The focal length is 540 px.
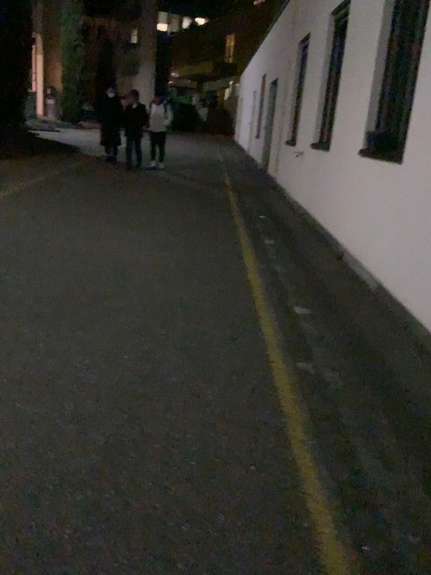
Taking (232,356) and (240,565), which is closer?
(240,565)

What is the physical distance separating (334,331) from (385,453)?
138cm

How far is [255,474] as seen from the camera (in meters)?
2.22

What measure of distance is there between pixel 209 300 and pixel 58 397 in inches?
68.5

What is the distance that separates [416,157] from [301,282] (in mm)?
1379

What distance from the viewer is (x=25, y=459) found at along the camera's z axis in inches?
84.7

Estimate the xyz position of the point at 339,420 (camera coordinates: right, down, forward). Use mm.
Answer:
(599, 641, 2665)

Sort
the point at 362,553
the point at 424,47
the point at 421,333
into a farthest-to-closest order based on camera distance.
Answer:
the point at 424,47 > the point at 421,333 > the point at 362,553

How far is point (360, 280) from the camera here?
4.79m

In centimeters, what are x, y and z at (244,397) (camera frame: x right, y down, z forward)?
(15, 56, 281)

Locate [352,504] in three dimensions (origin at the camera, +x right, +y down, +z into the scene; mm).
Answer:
(520, 826, 2113)

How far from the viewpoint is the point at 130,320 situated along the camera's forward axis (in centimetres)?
361

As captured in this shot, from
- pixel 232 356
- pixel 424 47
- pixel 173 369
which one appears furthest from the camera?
pixel 424 47

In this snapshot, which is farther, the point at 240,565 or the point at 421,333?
the point at 421,333

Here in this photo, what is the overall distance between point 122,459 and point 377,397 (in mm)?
1375

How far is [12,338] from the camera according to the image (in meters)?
3.16

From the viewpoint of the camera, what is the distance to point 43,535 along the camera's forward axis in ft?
5.92

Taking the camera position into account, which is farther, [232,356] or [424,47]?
[424,47]

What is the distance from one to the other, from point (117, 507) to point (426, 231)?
8.96 feet

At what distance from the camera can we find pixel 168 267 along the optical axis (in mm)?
4806

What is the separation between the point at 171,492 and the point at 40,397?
87 centimetres

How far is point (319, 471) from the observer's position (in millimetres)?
2287

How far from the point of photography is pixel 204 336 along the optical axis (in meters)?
3.50
